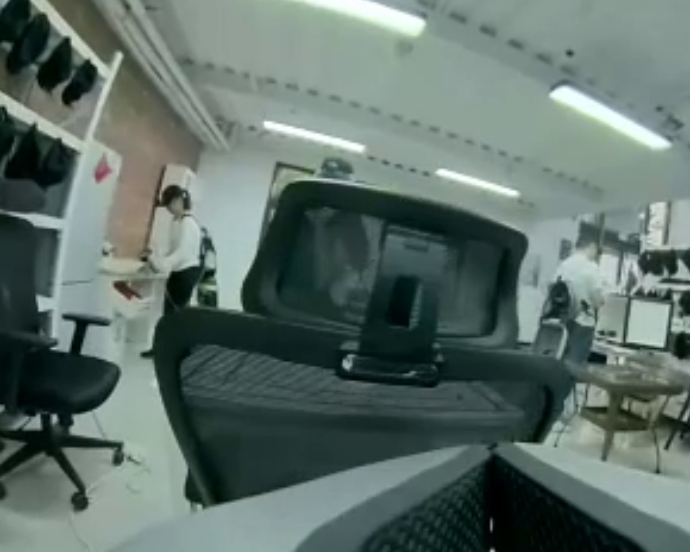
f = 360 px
depth of the headrest at (391, 255)
Roughly is fine. Say it as you would aloud.
Thirty-three centimetres.
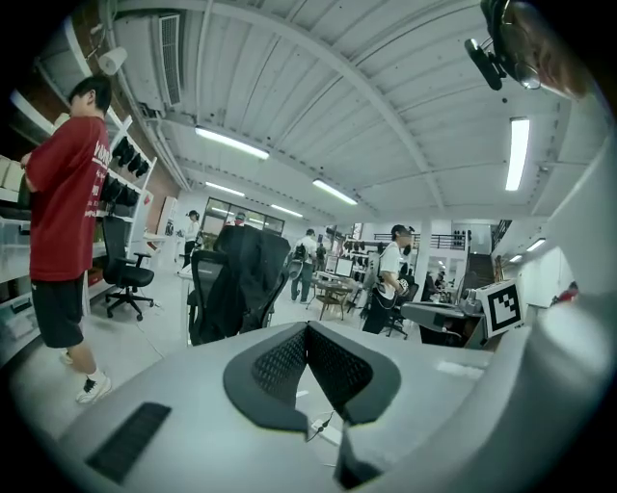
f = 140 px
depth of the hanging clothing at (255, 270)
Roughly is fine. Say it as you would aloud.
Seventy-one centimetres.
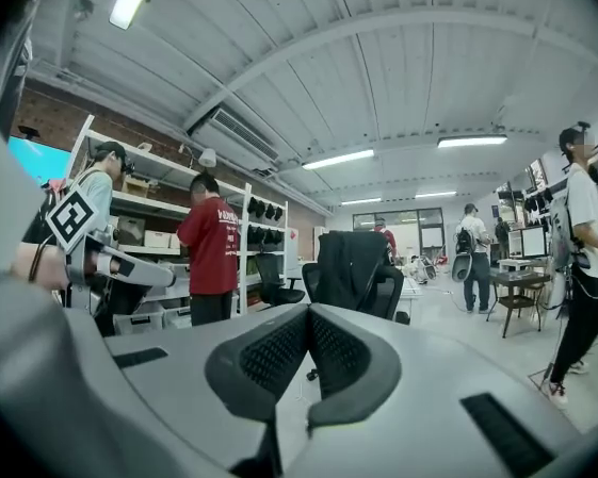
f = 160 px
depth of the spot at pixel (383, 136)
Roughly is fine. Say it as you would aloud.
Two hundred twenty-one centimetres.
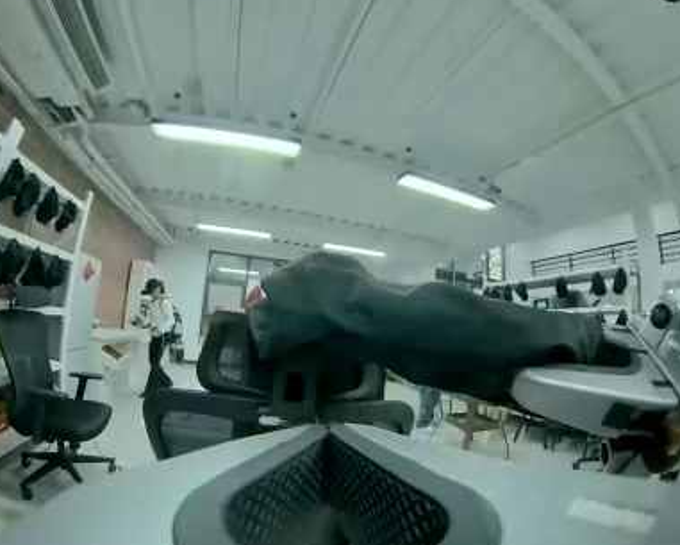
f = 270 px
depth of the chair at (227, 365)
Roughly is fine. Say it as you would aloud.
Forty-three centimetres.
